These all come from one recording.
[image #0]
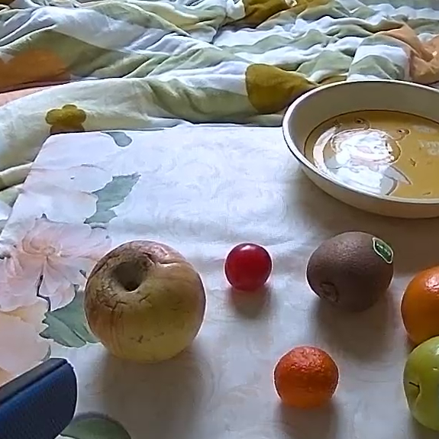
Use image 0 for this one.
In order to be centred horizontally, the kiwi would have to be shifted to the left.
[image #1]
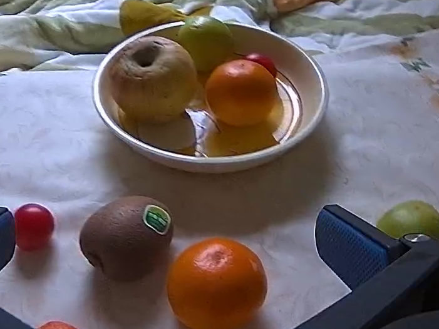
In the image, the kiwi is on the left.
